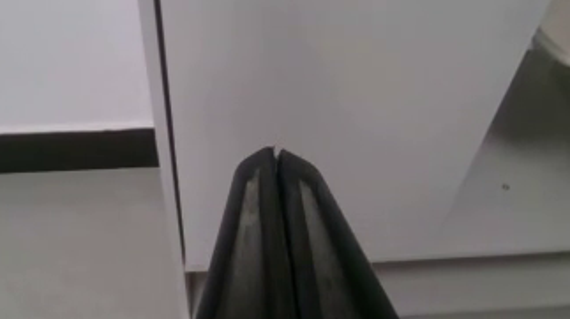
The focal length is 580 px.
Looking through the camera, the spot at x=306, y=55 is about 33.7cm away.
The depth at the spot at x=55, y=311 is 58.0cm.
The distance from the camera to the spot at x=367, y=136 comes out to 39.4cm.
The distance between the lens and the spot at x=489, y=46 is 35.4cm.
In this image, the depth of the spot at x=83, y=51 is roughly 58.8cm.
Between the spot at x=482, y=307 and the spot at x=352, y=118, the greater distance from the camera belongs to the spot at x=482, y=307.
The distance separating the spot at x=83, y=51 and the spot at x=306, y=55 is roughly 33.9cm.
